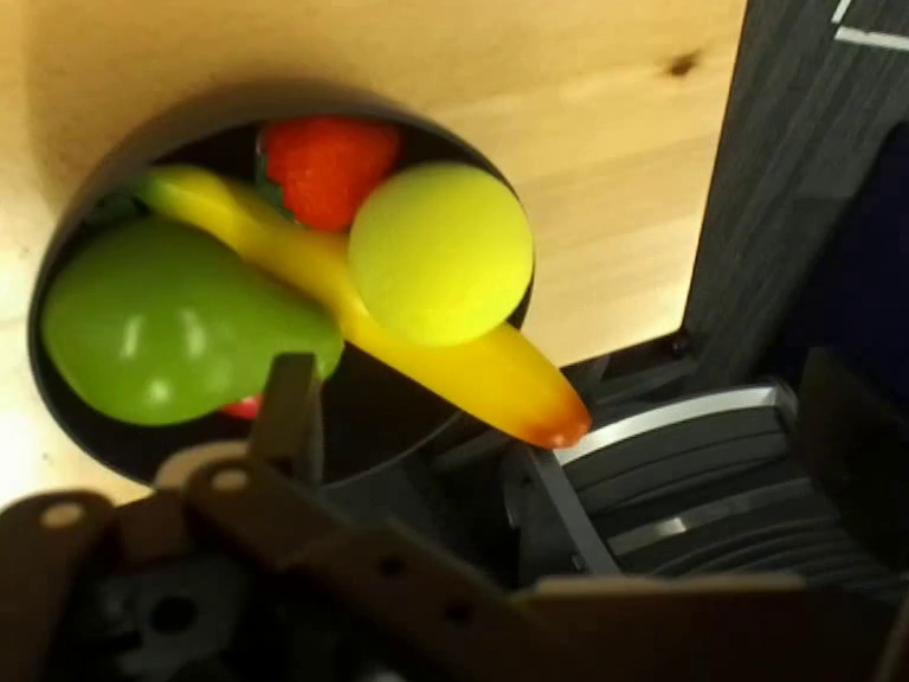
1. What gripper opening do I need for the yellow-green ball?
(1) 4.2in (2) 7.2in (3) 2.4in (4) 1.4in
3
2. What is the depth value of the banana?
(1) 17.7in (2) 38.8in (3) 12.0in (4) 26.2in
3
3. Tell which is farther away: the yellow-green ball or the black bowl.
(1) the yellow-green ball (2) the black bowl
2
